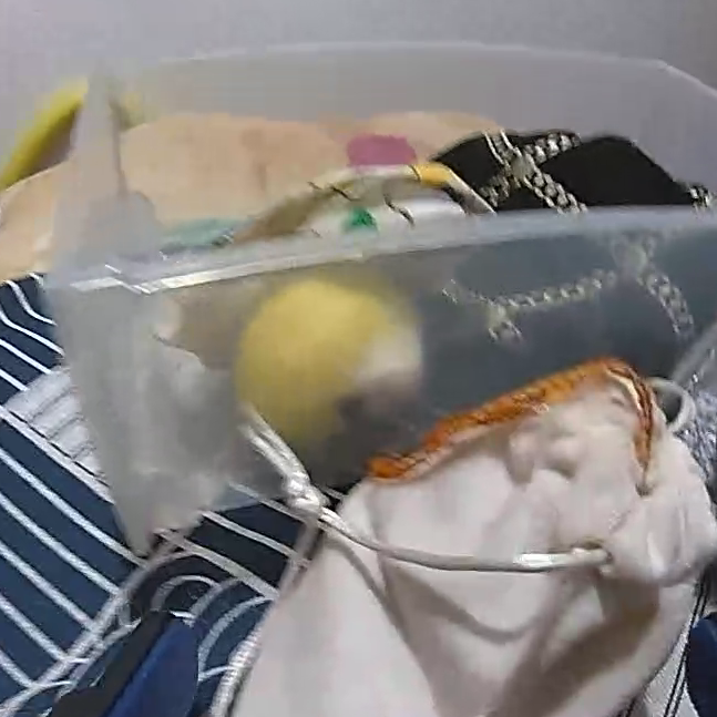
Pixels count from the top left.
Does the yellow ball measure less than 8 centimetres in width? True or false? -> True.
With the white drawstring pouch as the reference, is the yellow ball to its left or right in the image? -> Left.
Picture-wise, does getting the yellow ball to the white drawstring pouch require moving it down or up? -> Down.
